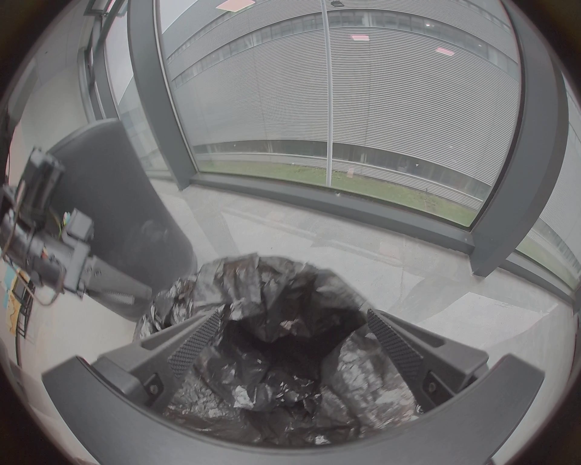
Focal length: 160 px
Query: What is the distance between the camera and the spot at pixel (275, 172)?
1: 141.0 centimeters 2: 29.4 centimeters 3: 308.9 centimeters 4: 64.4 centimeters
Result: 4: 64.4 centimeters
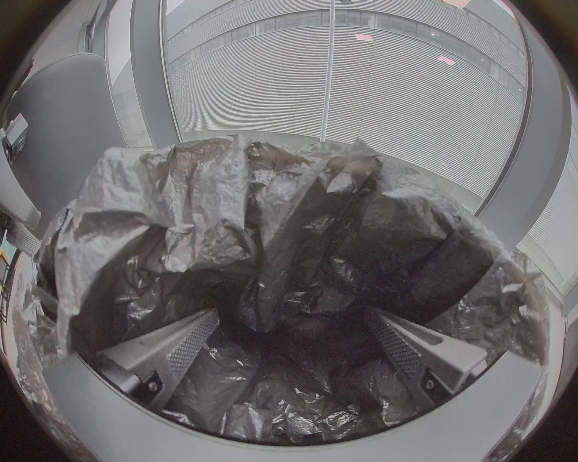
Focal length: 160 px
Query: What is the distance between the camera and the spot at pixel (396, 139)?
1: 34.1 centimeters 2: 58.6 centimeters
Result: 1: 34.1 centimeters
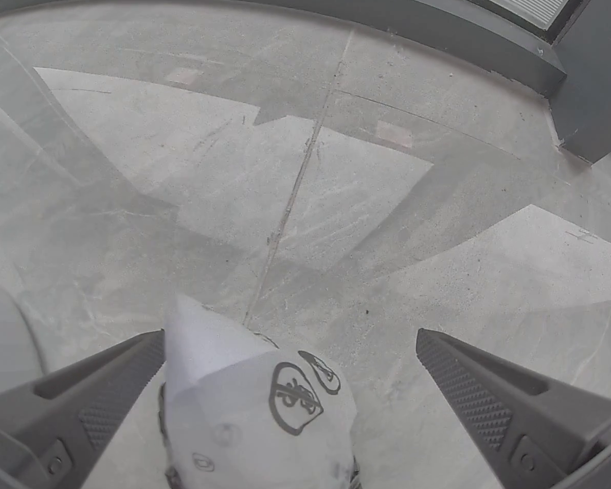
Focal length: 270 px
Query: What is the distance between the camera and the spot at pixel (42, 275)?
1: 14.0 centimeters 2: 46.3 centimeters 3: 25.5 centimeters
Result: 1: 14.0 centimeters
